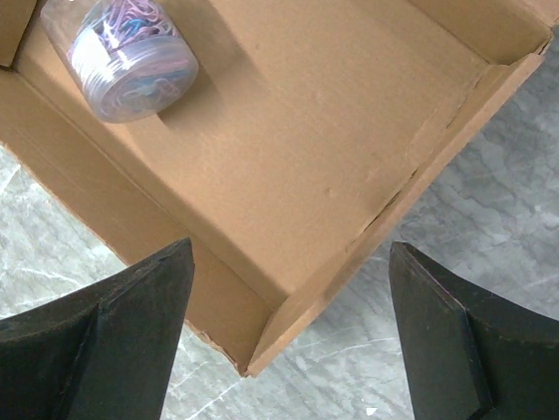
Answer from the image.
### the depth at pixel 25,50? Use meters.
0.285 m

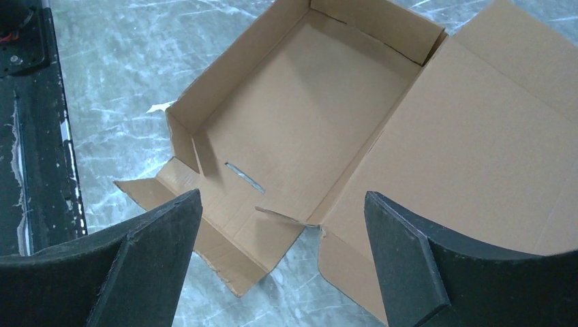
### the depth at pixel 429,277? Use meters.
0.078 m

